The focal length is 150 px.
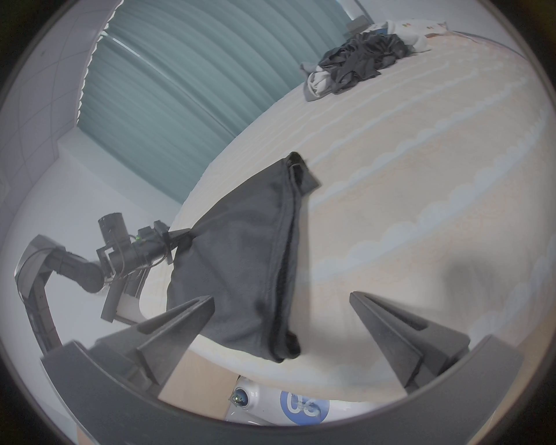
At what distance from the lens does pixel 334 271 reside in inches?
4.10

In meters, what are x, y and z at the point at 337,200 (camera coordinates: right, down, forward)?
(0.057, -0.021, 0.137)

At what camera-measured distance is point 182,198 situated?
7.455 ft

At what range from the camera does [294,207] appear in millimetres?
159

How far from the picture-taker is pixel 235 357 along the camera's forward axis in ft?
0.384

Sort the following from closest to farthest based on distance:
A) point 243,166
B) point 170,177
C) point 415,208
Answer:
point 415,208
point 243,166
point 170,177

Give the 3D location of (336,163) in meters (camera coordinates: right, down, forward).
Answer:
(0.070, -0.070, 0.164)

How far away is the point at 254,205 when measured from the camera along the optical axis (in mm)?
194

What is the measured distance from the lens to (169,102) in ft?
3.731

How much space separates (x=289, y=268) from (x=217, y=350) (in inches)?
5.44

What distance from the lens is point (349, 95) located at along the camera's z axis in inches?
9.58

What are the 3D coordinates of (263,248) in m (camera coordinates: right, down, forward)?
(-0.013, 0.025, 0.144)

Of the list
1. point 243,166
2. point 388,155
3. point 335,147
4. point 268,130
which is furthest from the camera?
point 268,130

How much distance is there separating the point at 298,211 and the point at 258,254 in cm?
6.1

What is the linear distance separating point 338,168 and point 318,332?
0.160 metres

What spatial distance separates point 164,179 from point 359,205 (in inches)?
105.02

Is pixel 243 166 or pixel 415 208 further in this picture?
pixel 243 166

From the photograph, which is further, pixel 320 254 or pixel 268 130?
pixel 268 130

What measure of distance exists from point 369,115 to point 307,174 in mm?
138

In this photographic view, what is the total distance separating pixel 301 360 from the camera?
0.270 feet

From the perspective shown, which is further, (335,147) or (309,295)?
(335,147)

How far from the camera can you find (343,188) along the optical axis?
139 millimetres

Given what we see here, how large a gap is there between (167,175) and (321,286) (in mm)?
2572
